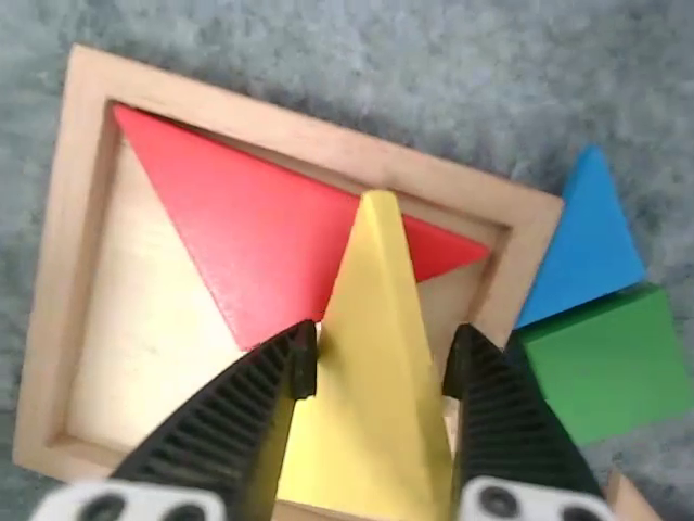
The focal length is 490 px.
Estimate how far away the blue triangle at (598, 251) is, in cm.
11.7
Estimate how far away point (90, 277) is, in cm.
14.2
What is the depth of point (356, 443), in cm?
10.7
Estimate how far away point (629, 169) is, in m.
0.124
